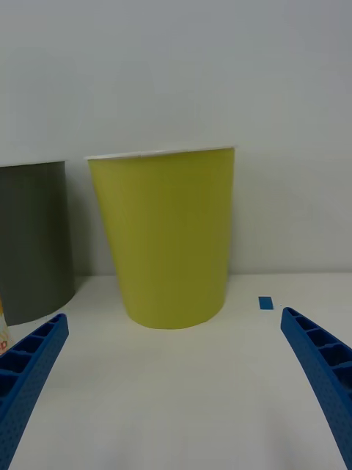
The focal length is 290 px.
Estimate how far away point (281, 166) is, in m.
0.48
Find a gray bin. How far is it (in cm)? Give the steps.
Pixel: (31, 239)
Edge pixels: (26, 164), (40, 317)
Size in pixels = √((40 - 26)² + (317 - 164)²) = 154 px
Real size ≈ 23.3 cm
Depth = focal length · real size / size in pixels = 290 · 23.3 / 154 = 43.9 cm
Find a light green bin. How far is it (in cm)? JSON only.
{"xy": [166, 236], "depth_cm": 34.7}
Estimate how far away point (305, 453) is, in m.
0.22
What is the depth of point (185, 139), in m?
0.48
